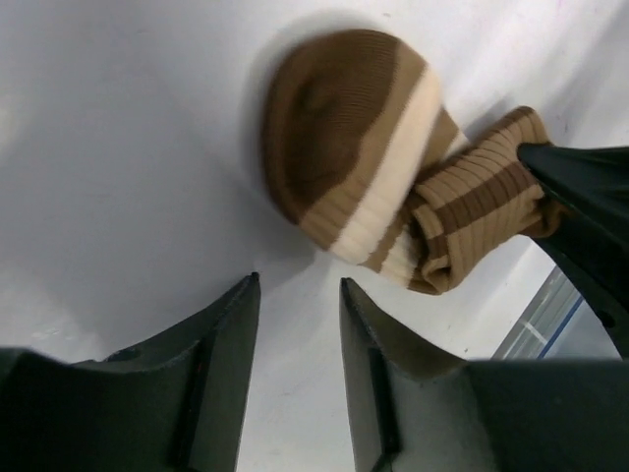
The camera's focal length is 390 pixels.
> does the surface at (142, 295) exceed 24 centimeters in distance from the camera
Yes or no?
No
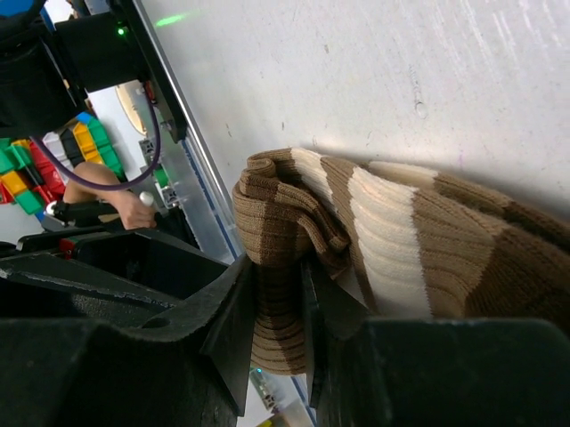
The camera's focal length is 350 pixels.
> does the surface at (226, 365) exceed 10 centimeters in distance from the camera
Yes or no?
No
